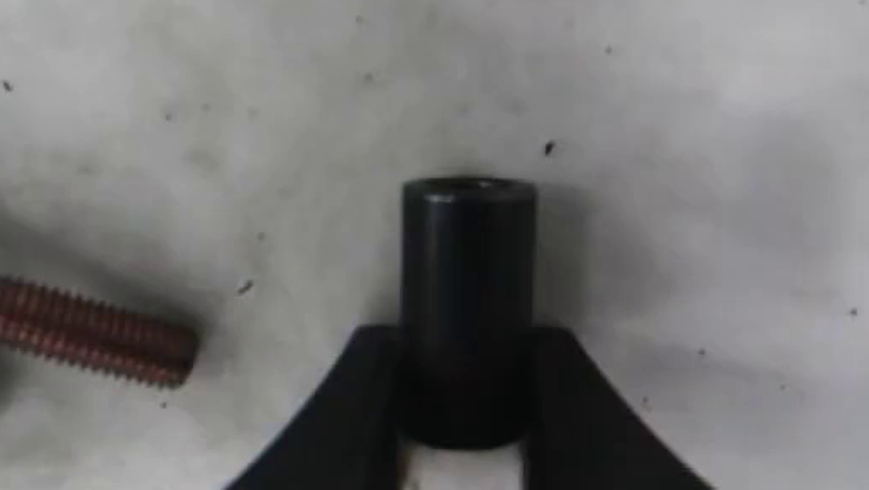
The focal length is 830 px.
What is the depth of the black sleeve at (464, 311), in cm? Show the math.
Physical size ≈ 1.7 cm
Opposite edges: (400, 311), (532, 313)
Size in the image = √((532 − 400)² + (313 − 311)²) = 132 px
Depth = focal length × physical size ÷ size in the image = 830 × 1.7 ÷ 132 = 10.7 cm
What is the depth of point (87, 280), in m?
0.12
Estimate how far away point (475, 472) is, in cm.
12.3
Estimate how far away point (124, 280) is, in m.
0.12
